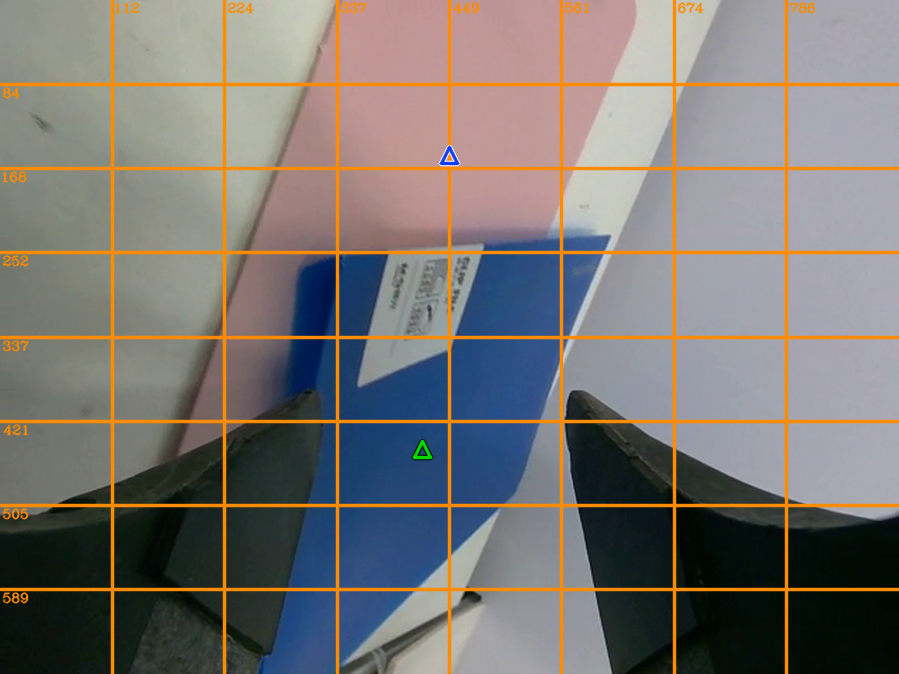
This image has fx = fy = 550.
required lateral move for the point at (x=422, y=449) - left
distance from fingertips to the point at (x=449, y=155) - 0.13m
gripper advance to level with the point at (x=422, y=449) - 0.06m
